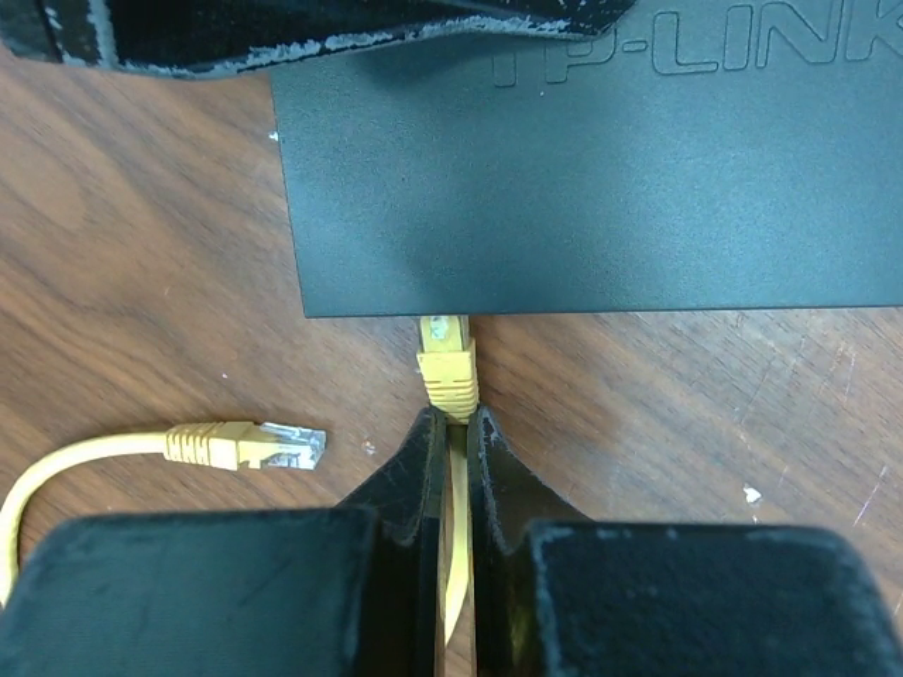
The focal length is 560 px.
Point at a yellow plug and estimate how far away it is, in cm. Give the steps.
Position in the image: (446, 358)
Opposite edges: (420, 371), (476, 367)
Size in pixels = √((476 - 420)² + (371 - 367)²) = 56 px
Physical size ≈ 1.4 cm
Distance from the camera = focal length × physical size / size in pixels = 560 × 1.4 / 56 = 14.0 cm
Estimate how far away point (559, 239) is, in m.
0.111
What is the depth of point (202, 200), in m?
0.146
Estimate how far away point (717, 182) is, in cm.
10.4
